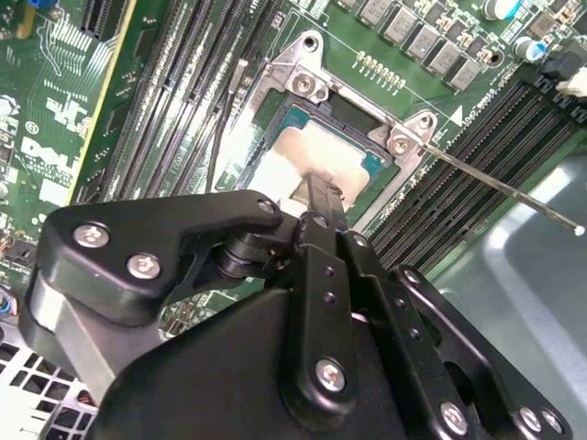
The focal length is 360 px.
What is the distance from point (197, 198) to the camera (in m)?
0.10

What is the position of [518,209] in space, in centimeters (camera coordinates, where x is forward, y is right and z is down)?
(17.0, 10.7, -0.4)

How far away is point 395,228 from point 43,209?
0.559ft

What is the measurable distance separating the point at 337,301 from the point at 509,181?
0.12 metres

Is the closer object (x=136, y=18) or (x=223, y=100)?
(x=136, y=18)

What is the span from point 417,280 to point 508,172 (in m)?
0.08

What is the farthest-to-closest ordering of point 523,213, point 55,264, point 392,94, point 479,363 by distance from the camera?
point 523,213
point 392,94
point 479,363
point 55,264

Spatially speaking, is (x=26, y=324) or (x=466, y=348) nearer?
(x=26, y=324)

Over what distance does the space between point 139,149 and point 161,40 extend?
0.05 meters

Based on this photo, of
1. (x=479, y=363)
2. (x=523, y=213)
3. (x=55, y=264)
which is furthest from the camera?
(x=523, y=213)

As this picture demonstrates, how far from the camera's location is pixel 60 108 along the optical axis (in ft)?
0.48

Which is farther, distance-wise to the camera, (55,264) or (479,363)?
(479,363)

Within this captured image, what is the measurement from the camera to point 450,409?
6.8 cm

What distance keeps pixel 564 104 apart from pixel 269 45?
0.11 meters

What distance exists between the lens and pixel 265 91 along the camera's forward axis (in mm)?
142

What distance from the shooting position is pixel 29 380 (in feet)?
0.75

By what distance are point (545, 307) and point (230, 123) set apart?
0.475 ft

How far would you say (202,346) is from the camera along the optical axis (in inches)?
2.49

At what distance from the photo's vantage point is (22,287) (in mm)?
199

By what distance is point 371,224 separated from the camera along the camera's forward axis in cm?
17.5

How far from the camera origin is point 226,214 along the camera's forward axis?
97mm

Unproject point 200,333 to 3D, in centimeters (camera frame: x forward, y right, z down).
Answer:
(6.6, -1.7, 2.1)

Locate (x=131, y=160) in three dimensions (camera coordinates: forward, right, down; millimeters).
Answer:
(157, -70, -25)
